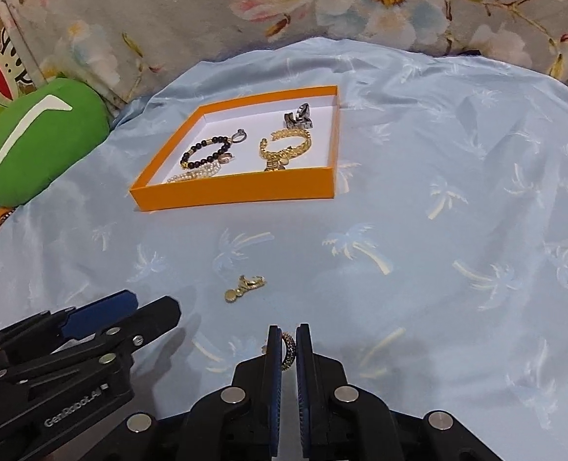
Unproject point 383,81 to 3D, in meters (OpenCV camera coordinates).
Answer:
(0.136, -0.210, 0.368)

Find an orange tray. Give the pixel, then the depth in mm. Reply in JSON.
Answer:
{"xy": [234, 191], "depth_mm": 266}

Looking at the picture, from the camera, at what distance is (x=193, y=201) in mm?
282

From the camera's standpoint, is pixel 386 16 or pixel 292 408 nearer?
pixel 292 408

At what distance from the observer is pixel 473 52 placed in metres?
0.394

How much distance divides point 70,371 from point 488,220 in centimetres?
27.2

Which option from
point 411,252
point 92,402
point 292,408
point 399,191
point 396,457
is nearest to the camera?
point 396,457

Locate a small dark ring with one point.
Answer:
(290, 349)

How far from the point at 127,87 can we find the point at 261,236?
56.7 cm

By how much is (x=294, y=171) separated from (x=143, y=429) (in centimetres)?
21.2

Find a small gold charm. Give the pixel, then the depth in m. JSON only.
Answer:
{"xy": [245, 287], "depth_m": 0.202}

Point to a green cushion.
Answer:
[36,141]

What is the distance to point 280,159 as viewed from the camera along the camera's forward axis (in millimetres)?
307

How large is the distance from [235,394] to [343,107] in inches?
15.14

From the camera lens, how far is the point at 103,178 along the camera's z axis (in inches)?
15.74

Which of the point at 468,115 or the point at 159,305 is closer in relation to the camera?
the point at 159,305

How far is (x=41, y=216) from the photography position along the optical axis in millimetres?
385

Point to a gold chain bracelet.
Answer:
[286, 146]

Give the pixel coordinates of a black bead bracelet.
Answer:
[205, 154]

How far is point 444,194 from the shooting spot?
0.755 ft

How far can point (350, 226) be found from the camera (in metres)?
0.225

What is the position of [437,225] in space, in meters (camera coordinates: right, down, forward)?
(0.115, -0.006, 0.207)

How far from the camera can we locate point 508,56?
1.194 ft
